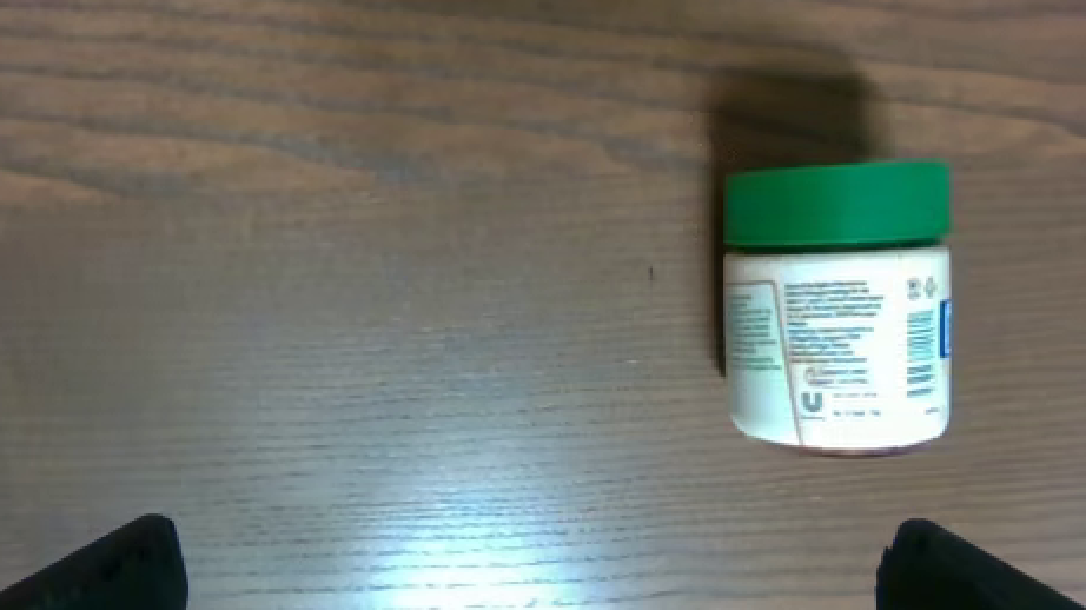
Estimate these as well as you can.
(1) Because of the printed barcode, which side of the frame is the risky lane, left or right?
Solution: right
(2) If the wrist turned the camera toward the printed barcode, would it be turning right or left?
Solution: right
